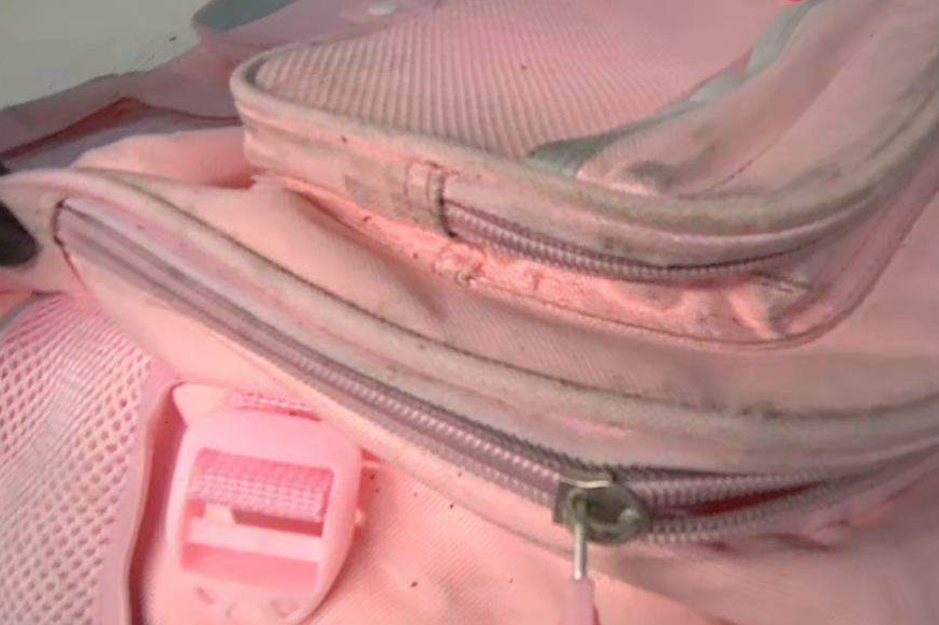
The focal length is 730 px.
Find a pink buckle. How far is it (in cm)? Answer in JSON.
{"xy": [268, 475], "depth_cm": 15.7}
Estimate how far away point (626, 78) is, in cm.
18.2
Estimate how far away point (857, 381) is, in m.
0.142
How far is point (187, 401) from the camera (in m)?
0.162
